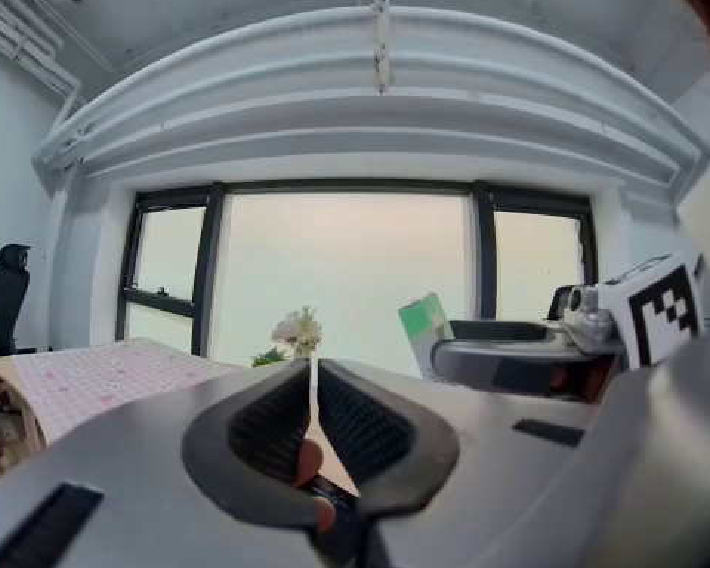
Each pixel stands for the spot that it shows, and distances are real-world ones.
- distance between the spot at pixel column 181, row 209 and the spot at pixel column 355, row 342: 1.58 m
- distance between the spot at pixel column 231, row 176 and the spot at pixel column 466, row 253: 1.52 m
- distance between the spot at pixel column 150, row 352 and the spot at pixel column 385, row 265: 1.31 m
- the spot at pixel column 150, row 352 z distance from camera: 0.79 m
- camera range to the spot at pixel column 181, row 209: 1.31 m
- the spot at pixel column 466, row 253 z distance from camera: 1.27 m
- the spot at pixel column 385, row 265 depth value: 1.28 m
- depth to the spot at pixel column 194, row 348: 1.23 m
